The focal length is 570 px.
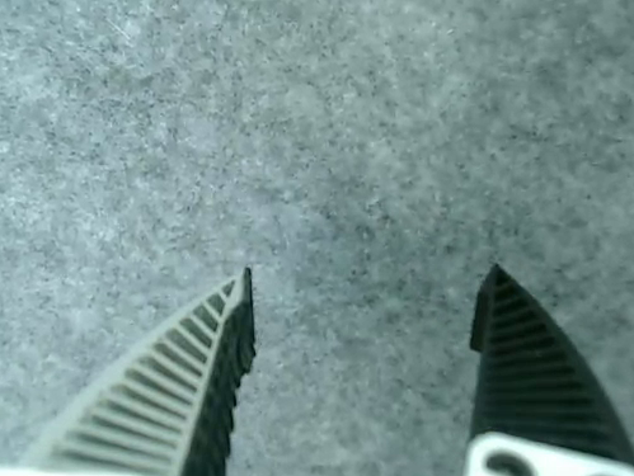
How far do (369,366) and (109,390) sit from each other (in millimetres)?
96

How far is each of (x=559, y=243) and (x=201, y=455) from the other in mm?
124

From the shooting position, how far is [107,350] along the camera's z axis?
165mm

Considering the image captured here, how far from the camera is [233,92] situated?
0.158m

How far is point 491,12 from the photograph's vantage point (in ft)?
0.523

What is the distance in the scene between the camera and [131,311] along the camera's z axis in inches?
6.48

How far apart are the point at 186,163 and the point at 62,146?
34 millimetres

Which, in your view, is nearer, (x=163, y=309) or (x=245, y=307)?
(x=245, y=307)

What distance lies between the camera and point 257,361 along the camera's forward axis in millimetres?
169

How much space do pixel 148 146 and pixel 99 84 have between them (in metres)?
0.021

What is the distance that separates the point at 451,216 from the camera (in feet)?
0.543

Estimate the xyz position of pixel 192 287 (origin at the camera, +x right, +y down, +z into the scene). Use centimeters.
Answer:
(-3.6, 1.4, 16.5)

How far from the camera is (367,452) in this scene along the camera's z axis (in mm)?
174

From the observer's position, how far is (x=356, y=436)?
17.3 centimetres

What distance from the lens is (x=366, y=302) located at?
168mm

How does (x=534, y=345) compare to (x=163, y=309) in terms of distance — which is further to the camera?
(x=163, y=309)

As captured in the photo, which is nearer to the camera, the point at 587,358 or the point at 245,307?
the point at 245,307

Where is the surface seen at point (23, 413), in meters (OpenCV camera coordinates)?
(-0.083, 0.050, 0.165)

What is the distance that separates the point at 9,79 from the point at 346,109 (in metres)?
0.092

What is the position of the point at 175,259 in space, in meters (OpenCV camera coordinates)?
(-0.040, 0.006, 0.164)

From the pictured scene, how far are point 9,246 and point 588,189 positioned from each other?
0.543 ft
